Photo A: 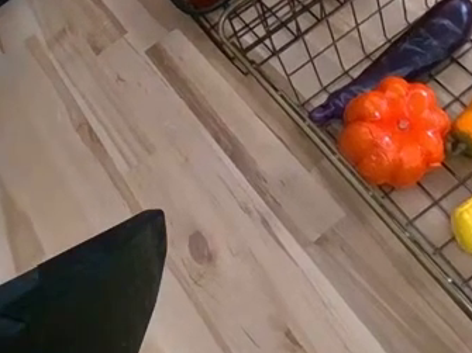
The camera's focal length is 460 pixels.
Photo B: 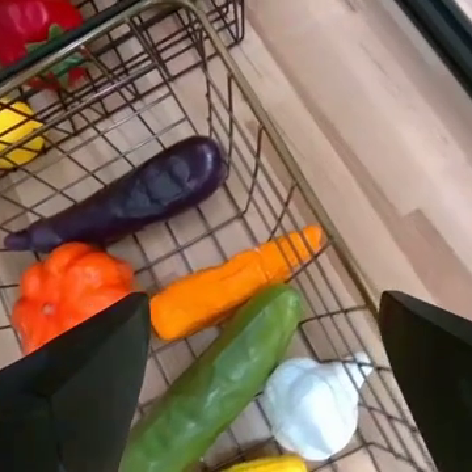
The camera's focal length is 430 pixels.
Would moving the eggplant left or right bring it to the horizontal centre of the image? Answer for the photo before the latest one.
Left.
